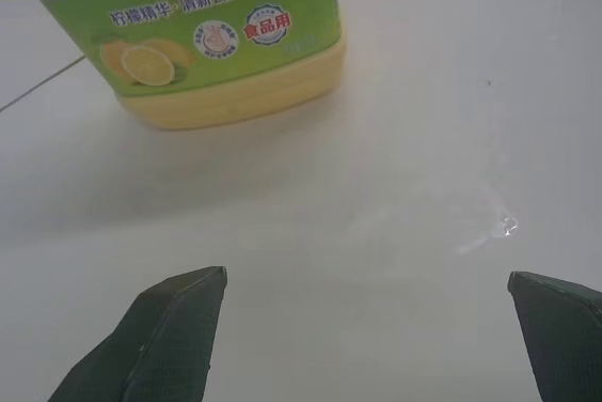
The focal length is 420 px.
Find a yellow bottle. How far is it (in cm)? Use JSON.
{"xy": [214, 64], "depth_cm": 22.5}
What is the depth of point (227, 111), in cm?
25.6
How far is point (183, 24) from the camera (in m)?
0.202
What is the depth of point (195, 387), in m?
0.079
